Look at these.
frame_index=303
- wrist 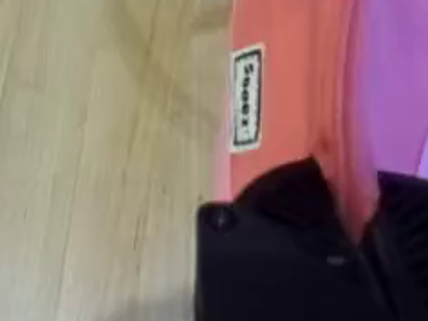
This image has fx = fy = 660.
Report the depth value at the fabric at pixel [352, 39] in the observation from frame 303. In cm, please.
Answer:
18.1 cm
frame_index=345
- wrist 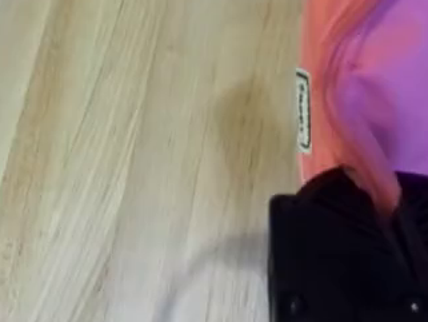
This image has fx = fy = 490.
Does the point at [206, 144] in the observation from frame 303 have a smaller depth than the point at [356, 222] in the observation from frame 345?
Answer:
No
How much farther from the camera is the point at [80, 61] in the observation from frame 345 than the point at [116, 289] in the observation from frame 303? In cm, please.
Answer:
6.2 cm
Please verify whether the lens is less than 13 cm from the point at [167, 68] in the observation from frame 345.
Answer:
No
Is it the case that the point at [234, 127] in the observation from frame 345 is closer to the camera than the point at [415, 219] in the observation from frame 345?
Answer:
No
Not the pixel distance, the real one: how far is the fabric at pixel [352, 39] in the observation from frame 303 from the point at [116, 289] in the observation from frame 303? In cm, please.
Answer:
15.1 cm
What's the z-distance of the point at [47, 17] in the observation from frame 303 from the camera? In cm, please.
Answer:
32.4 cm
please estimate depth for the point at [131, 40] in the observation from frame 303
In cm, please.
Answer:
31.0 cm
